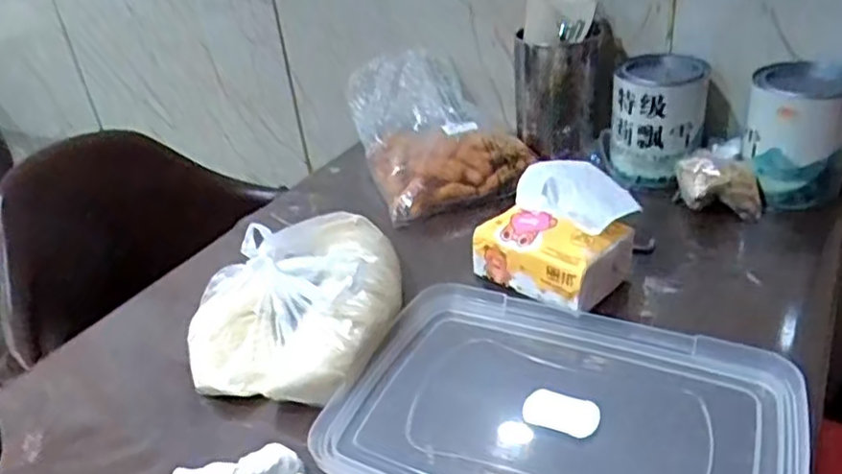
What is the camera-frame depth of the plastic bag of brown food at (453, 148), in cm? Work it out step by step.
Edge pixels: (413, 50), (466, 204)
Real span parallel to the image plane ≈ 20.3 cm
Span in the image = √((466 − 413)² + (204 − 50)²) = 163 px
Focal length ≈ 670 px
Depth = focal length × real span ÷ span in the image = 670 × 20.3 ÷ 163 = 83.4 cm
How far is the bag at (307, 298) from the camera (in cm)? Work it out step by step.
Edge pixels: (197, 309), (400, 309)
Real span parallel to the image plane ≈ 17.7 cm
Span in the image = 400 − 197 = 203 px
Depth = focal length × real span ÷ span in the image = 670 × 17.7 ÷ 203 = 58.4 cm
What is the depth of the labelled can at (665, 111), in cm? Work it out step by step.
Edge pixels: (659, 53), (659, 187)
Real span parallel to the image plane ≈ 15.1 cm
Span in the image = 187 − 53 = 134 px
Depth = focal length × real span ÷ span in the image = 670 × 15.1 ÷ 134 = 75.5 cm
